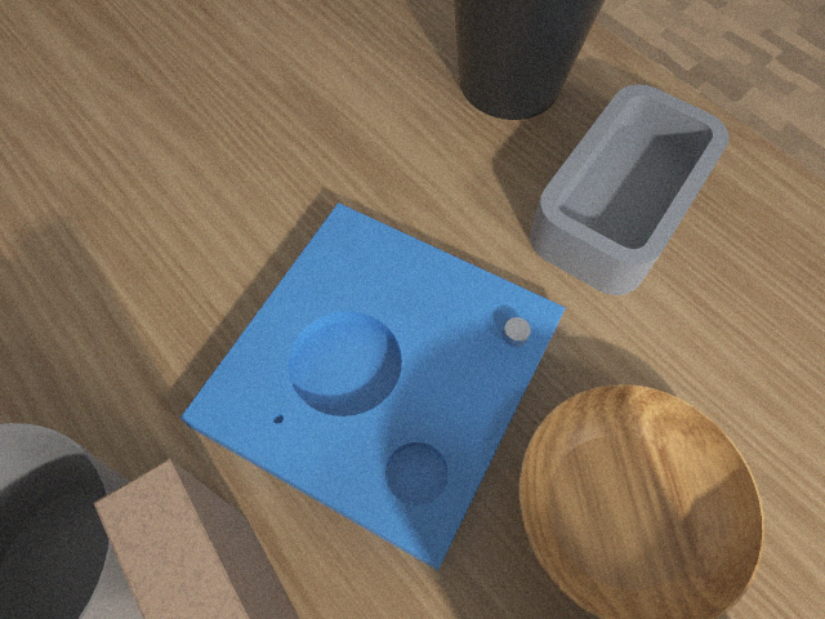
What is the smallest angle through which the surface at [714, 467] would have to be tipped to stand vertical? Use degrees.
37
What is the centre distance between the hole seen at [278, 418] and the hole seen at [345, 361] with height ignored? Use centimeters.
4.1
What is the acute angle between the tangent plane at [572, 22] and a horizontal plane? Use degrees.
82
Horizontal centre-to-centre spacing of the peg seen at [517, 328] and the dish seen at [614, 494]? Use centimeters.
9.1
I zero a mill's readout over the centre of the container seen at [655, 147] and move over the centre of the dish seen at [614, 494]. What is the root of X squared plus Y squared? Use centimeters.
17.2
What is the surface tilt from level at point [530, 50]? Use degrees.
82
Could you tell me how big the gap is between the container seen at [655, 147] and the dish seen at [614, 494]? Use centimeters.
6.1
